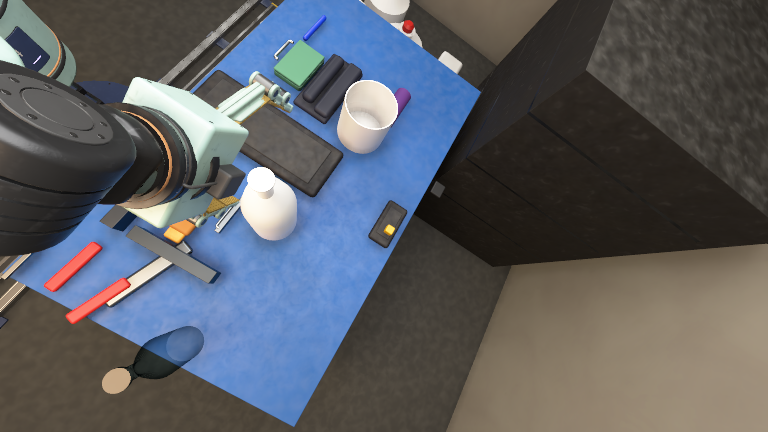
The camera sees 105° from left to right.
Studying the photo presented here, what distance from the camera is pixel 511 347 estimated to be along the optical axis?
5.525 feet

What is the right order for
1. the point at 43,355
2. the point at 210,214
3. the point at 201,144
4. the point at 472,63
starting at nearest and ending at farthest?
1. the point at 201,144
2. the point at 210,214
3. the point at 43,355
4. the point at 472,63

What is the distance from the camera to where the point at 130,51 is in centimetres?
171.7

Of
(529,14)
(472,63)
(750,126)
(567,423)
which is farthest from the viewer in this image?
(472,63)

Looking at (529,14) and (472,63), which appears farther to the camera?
(472,63)

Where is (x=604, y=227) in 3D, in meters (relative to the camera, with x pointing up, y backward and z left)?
(-0.045, -1.161, -0.862)

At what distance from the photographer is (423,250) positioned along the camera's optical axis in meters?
1.961

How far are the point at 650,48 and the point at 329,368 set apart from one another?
186.6 centimetres

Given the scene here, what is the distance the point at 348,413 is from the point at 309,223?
1194 mm

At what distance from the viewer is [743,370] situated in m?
0.859

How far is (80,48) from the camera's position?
164.8 centimetres

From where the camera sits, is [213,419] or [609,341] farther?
[213,419]

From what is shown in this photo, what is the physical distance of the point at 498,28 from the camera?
2251 mm

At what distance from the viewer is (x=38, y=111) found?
6.25 inches

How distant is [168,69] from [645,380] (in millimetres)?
2723

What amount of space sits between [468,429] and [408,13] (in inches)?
113.36

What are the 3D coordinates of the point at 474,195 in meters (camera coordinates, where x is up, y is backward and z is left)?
(0.099, -1.432, -0.436)

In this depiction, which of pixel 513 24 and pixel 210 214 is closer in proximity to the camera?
pixel 210 214

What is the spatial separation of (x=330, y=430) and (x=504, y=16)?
2904 millimetres

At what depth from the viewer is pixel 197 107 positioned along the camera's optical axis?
11.48 inches

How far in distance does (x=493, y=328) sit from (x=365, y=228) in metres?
1.287

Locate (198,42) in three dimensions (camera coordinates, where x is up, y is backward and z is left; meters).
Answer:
(1.074, -1.839, 1.148)

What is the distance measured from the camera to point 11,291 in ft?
4.343
